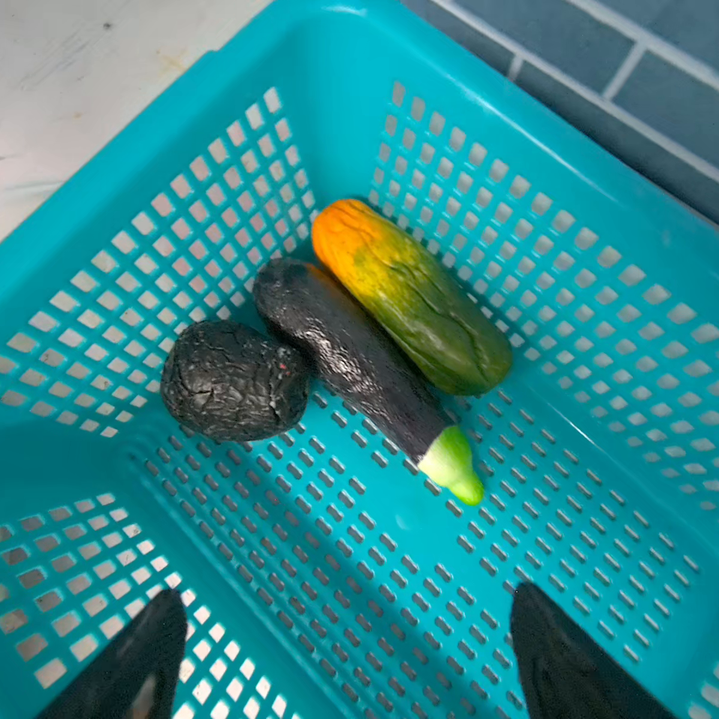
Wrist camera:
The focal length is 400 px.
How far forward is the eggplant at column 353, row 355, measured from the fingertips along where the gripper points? around 0.12 m
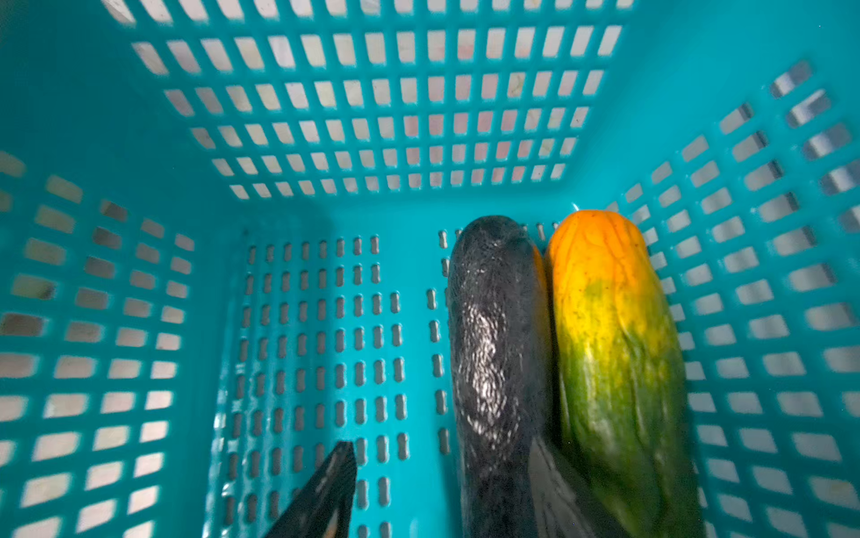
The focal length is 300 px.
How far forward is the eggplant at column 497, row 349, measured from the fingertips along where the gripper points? around 0.03 m
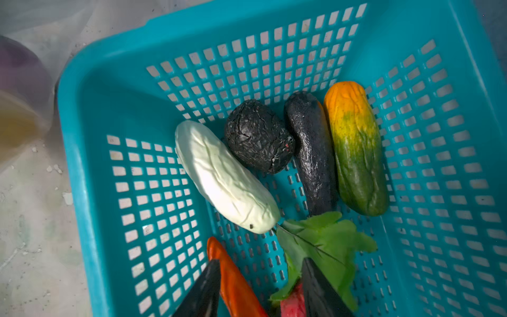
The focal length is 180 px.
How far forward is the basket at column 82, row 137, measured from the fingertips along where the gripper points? around 0.04 m
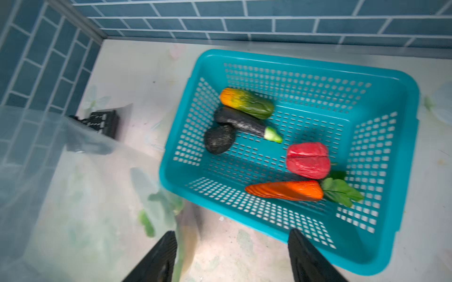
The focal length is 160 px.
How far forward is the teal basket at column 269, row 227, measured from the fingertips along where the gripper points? around 0.10 m
